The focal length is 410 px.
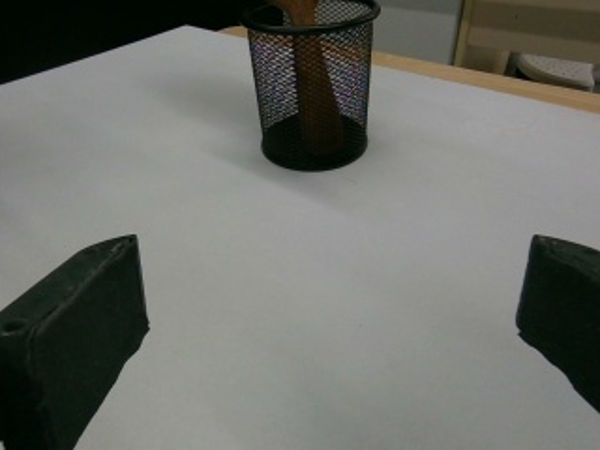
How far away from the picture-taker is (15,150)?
339 mm

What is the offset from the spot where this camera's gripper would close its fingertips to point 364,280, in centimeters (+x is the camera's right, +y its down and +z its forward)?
(2.6, 2.2, 10.0)

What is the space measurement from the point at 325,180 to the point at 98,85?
1.047ft

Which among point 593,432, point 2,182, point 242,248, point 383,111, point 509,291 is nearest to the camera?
point 593,432

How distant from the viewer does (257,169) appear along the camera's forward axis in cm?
30.0

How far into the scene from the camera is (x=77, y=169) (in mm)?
312

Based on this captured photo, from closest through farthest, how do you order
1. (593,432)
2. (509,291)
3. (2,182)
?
(593,432) → (509,291) → (2,182)

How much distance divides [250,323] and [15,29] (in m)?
0.96

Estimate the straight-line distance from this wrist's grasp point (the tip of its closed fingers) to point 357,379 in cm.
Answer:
8.4

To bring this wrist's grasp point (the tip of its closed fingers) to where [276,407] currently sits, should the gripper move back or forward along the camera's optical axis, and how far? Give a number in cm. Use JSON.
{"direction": "forward", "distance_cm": 5.1}

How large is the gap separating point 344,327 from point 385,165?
14.3cm

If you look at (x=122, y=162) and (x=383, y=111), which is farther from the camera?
(x=383, y=111)

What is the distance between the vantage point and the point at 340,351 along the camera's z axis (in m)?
0.18

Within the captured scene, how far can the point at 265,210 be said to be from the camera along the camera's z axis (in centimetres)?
26.1

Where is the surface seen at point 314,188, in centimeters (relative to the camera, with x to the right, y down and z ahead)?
(1.0, -2.5, 27.8)

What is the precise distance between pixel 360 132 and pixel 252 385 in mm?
195

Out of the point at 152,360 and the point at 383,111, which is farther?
the point at 383,111

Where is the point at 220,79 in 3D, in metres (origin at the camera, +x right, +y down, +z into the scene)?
(-0.087, -0.158, 0.441)

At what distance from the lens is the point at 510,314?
7.56 inches

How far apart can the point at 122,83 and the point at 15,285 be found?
0.30 metres

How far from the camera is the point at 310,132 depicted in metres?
0.28

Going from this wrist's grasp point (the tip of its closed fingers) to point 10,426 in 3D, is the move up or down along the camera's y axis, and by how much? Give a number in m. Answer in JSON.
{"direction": "down", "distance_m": 0.023}

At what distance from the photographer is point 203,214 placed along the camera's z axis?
0.26m

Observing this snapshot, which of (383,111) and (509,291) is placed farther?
(383,111)

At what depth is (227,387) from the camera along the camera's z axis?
0.560ft

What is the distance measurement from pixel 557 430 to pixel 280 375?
10.7 centimetres

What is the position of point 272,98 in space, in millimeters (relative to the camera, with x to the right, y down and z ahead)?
(-18, -84, 269)
